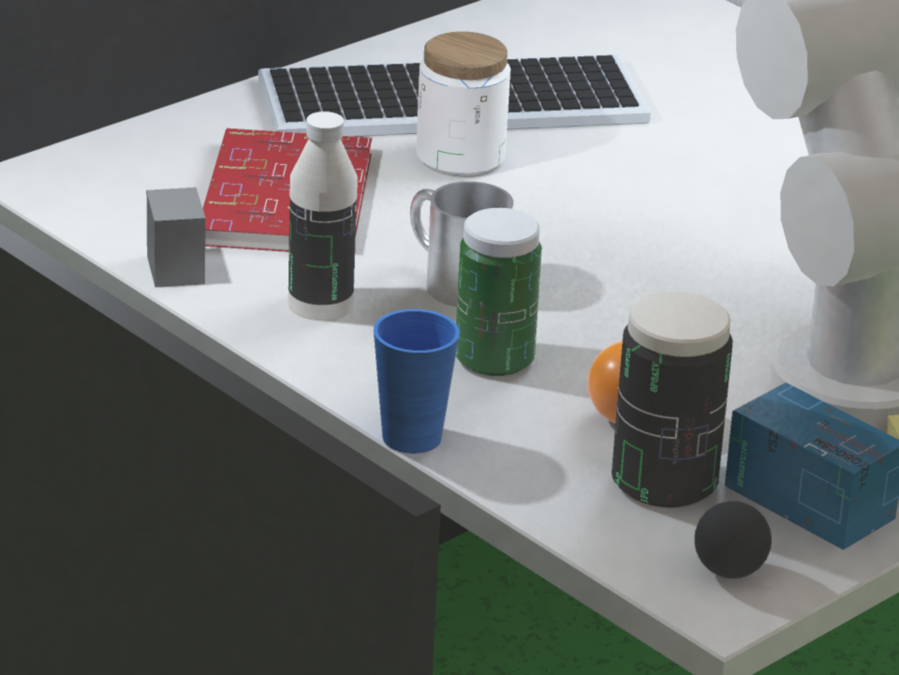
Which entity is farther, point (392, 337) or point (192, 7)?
point (192, 7)

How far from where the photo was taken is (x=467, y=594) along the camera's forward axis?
3.347m

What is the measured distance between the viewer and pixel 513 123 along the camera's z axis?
2846mm

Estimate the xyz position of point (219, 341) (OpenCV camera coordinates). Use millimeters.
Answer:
(-190, 3, 2489)

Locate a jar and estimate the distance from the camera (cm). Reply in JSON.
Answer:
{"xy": [498, 292], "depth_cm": 241.1}

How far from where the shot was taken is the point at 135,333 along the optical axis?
1.982 meters

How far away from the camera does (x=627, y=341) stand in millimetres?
2255

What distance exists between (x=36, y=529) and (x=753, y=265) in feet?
2.503

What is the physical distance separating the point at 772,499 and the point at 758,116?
69.1 cm

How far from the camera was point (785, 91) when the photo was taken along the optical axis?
2344mm

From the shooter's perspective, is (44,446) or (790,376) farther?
(790,376)

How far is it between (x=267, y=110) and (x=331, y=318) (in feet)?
1.317

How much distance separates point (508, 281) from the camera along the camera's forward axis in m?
2.407

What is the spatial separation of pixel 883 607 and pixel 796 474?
1.133 m

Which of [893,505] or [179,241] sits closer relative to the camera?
[893,505]

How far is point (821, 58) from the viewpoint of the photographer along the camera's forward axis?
2.313 m

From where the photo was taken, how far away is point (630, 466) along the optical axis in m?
2.289

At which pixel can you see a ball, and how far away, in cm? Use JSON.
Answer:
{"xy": [732, 539], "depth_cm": 218.6}

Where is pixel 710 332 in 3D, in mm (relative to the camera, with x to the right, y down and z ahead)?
(193, -4, 2236)
